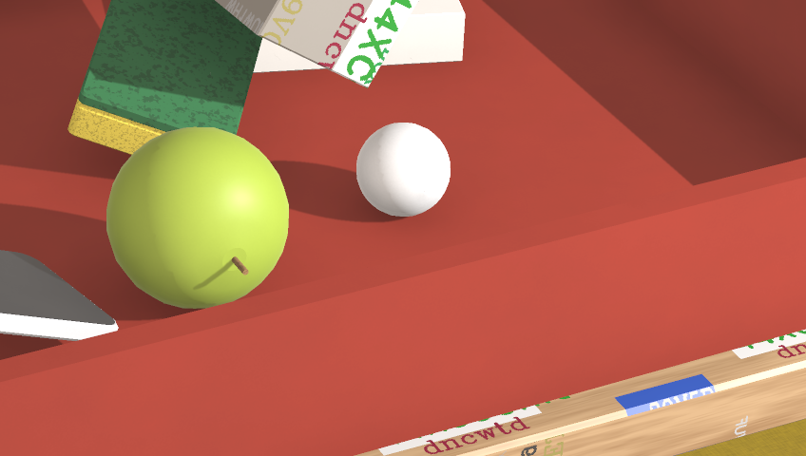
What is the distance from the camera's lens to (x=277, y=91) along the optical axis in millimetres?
1408

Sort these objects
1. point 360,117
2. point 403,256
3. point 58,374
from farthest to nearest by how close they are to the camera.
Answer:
point 360,117 → point 403,256 → point 58,374

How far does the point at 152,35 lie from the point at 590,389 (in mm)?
264

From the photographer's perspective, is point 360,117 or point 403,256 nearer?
point 403,256

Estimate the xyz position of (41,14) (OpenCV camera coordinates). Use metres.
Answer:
(-0.169, -0.100, 1.459)

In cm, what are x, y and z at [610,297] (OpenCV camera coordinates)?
(8.0, 2.7, 120.5)

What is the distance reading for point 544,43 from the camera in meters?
1.458

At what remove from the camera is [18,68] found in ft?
4.640

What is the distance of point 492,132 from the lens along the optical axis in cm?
138.5

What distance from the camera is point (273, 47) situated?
55.70 inches

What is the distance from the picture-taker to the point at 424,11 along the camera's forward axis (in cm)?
142.4

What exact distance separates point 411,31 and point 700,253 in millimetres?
257

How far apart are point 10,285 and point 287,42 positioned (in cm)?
16.4

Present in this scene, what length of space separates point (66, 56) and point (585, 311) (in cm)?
33.6

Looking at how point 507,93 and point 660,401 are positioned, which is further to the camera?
point 507,93

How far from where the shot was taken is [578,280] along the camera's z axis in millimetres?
1192

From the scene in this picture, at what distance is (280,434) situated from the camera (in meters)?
1.157
